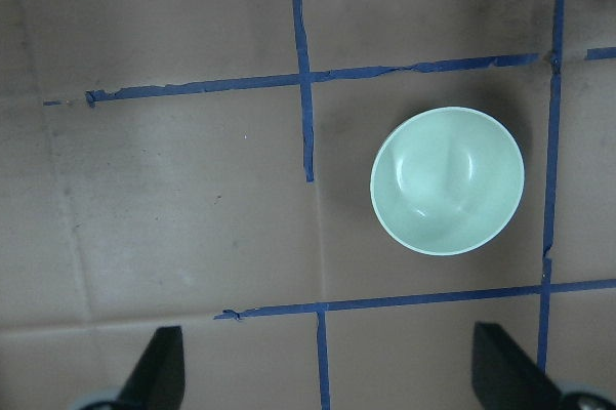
[request] I'm teleoperating. How do I nudge the gripper in its own frame to get to the green bowl located at 448,171?
(A) right: 5.5 in, up: 0.7 in, forward: 12.0 in
(B) left: 5.5 in, up: 0.7 in, forward: 12.0 in
[reply] A
